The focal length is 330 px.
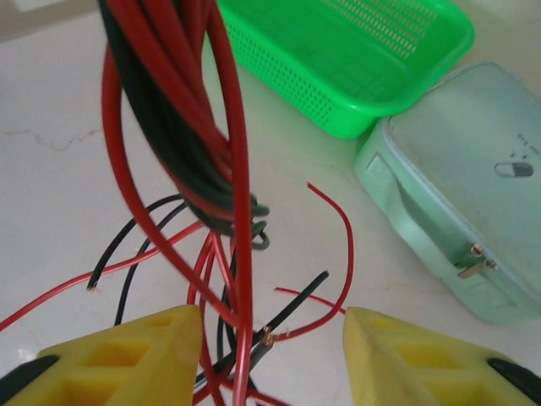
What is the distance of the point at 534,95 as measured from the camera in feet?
1.274

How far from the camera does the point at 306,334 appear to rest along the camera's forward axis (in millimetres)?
322

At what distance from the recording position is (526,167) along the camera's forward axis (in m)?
0.339

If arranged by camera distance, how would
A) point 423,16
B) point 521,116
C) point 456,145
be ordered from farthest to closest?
point 423,16 → point 521,116 → point 456,145

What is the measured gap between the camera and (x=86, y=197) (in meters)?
0.358

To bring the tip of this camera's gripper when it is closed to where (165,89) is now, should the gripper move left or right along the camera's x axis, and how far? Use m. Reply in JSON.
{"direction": "left", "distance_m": 0.018}

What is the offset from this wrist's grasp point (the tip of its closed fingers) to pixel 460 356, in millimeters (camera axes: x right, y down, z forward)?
(36, -4, -29)

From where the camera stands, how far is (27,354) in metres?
0.286

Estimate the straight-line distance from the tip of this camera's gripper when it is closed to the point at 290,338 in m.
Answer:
0.239

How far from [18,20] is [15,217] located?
0.332m

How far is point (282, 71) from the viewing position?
39.2 cm

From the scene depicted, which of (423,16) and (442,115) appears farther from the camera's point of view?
(423,16)

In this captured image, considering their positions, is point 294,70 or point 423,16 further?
point 423,16

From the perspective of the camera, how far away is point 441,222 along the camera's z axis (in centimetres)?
31.5

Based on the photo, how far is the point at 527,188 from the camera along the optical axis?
32.8 cm

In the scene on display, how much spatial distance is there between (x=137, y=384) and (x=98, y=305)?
11.70 inches

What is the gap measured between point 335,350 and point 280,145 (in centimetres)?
24.3

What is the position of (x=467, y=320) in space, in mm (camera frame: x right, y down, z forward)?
(209, 124, 348)

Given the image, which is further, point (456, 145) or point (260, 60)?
point (260, 60)

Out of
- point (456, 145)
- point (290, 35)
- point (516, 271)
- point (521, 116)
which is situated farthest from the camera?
point (290, 35)

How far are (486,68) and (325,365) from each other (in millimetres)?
391

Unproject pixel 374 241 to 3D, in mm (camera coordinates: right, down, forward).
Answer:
(119, 44, 376)

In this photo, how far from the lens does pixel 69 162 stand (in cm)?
37.5

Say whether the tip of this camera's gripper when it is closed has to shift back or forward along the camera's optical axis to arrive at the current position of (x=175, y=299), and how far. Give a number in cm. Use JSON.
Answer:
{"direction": "forward", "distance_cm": 22.8}

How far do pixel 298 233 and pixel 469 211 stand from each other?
168 mm

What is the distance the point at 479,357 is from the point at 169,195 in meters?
0.344

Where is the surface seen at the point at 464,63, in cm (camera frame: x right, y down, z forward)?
(32.3, -23.1, 54.3)
